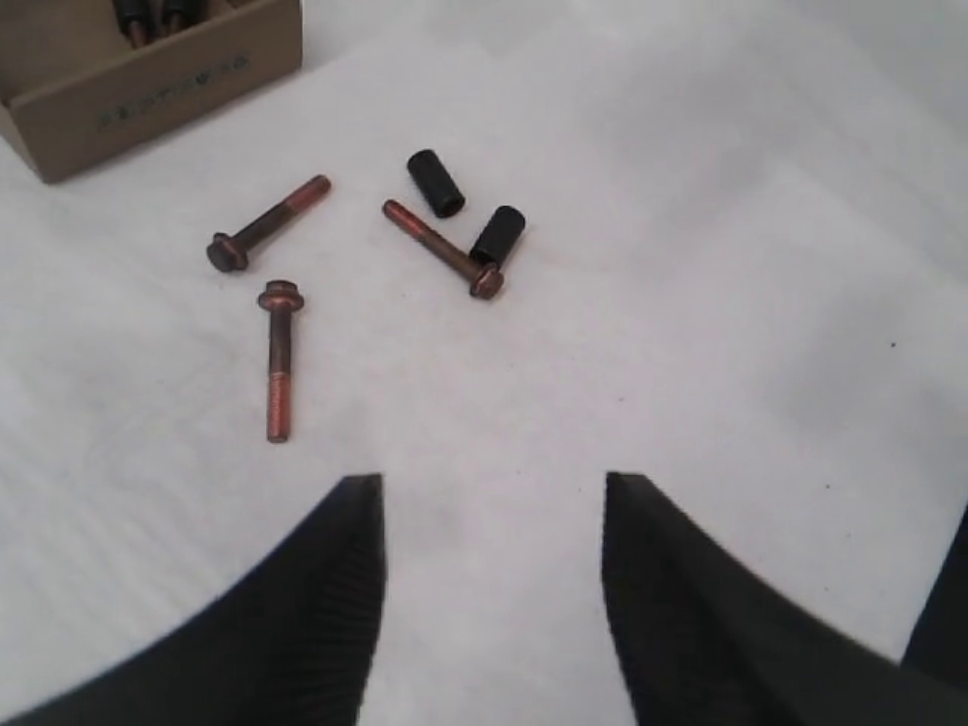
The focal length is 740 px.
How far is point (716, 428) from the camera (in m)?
0.369
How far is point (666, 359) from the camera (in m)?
0.383
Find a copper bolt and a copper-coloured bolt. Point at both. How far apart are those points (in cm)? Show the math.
Copper bolt: pixel (280, 298), depth ≈ 34.3 cm
Copper-coloured bolt: pixel (227, 250), depth ≈ 34.7 cm
Difference across the image ≈ 3.4 cm
Depth difference = 34.7 − 34.3 = 0.4 cm
Distance = √(difference across the image² + depth difference²) = √(3.4² + 0.4²) = 3.4 cm
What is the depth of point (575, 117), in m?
0.454
